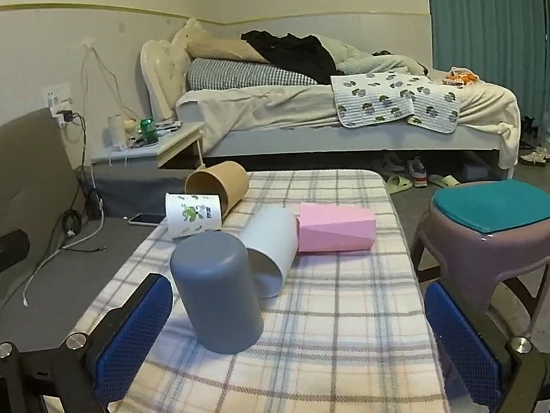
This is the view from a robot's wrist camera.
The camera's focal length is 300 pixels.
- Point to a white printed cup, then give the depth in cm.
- <193, 216>, 42 centimeters
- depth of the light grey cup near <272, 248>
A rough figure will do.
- 31 centimeters
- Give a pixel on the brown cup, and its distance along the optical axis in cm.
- <218, 181>, 49 centimeters
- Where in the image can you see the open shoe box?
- Not in the image
